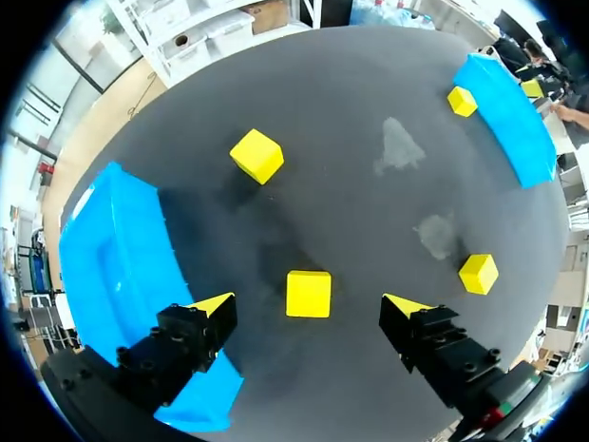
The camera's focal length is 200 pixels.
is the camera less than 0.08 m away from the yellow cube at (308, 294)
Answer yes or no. No
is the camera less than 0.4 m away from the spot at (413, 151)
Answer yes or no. Yes
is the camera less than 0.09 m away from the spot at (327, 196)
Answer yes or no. No
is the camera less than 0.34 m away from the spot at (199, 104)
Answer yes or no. Yes
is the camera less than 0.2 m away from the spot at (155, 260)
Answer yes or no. Yes
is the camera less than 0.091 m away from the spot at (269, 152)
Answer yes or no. No
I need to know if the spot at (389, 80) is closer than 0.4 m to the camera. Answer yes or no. Yes
